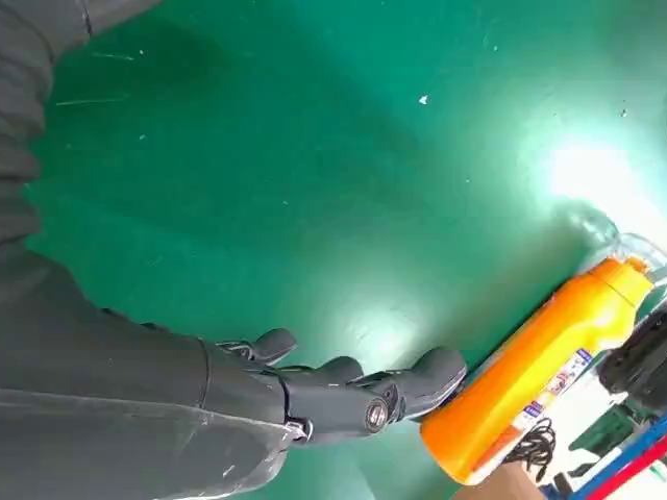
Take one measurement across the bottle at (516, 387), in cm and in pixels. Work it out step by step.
Actual span ≈ 28.1 cm
Endpoints: (439, 463), (659, 250)
Span in pixels = √((659 − 439)² + (463 − 250)²) = 306 px
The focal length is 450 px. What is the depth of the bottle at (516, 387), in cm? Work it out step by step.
Depth = focal length × actual span ÷ span in pixels = 450 × 28.1 ÷ 306 = 41.3 cm
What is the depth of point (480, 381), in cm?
43.5
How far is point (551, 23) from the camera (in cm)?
22.6
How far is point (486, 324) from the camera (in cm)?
41.7
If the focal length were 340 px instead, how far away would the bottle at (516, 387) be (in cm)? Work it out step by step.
Depth = focal length × actual span ÷ span in pixels = 340 × 28.1 ÷ 306 = 31.2 cm
